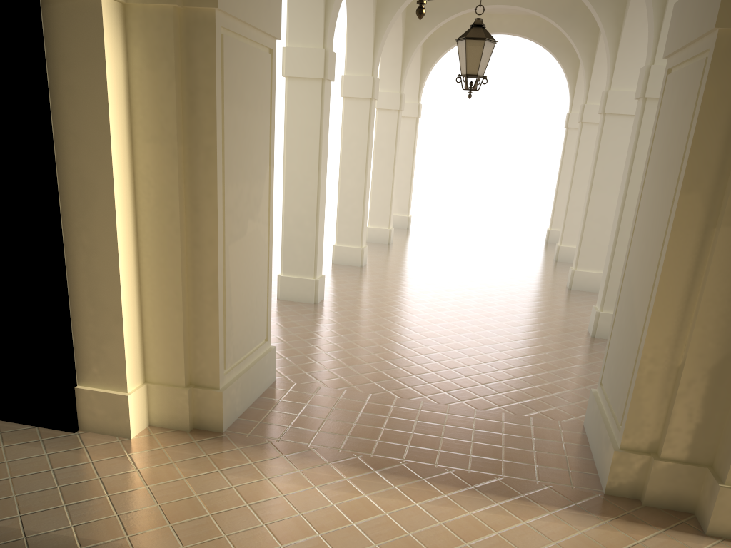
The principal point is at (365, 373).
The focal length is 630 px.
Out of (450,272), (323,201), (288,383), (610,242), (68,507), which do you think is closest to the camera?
(68,507)

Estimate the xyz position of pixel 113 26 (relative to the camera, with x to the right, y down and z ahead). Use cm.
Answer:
(-191, -262, 472)

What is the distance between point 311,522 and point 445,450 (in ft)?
5.79

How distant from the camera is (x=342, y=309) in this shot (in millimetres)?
10663

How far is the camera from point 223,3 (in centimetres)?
482

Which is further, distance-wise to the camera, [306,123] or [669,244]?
[306,123]

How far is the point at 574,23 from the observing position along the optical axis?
15.3 meters

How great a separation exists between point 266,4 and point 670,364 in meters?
4.70

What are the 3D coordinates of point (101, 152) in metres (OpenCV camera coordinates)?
(-2.08, -1.75, 4.93)

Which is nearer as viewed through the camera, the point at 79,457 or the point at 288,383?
the point at 79,457

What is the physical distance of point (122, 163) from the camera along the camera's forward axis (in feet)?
16.6

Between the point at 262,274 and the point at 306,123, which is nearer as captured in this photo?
the point at 262,274

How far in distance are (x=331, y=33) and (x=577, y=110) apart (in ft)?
40.3

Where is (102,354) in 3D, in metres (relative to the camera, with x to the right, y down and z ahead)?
(-2.33, -0.17, 5.55)

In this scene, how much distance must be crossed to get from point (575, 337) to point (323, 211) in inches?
184

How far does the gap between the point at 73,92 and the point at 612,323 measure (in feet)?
17.1

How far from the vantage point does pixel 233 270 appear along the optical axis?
5.82 meters

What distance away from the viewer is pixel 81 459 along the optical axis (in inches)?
209

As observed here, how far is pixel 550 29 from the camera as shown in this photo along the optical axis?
739 inches

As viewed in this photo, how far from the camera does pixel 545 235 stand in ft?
74.5

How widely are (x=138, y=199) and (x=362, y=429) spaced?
2.95 metres

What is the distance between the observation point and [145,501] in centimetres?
478

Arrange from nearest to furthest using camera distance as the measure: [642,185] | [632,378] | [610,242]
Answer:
[632,378]
[642,185]
[610,242]
